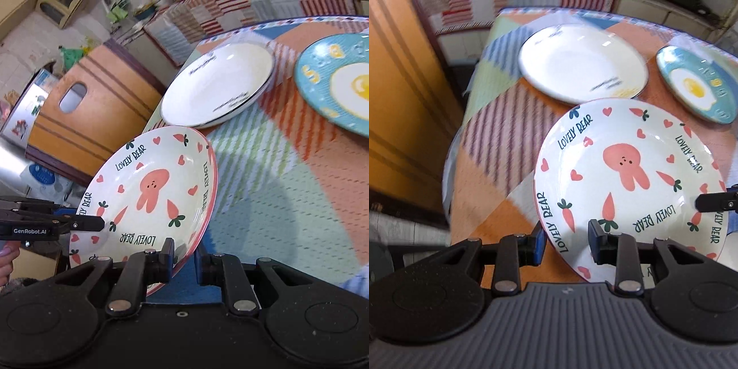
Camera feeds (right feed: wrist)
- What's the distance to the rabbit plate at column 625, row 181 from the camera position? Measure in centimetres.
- 19.4 cm
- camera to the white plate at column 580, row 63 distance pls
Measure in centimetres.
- 31.6 cm
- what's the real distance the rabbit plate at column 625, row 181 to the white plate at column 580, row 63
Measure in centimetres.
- 23.9 cm
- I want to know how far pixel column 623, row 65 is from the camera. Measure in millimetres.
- 296 mm
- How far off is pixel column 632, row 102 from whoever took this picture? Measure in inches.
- 7.9 in
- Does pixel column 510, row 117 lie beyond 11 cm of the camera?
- Yep
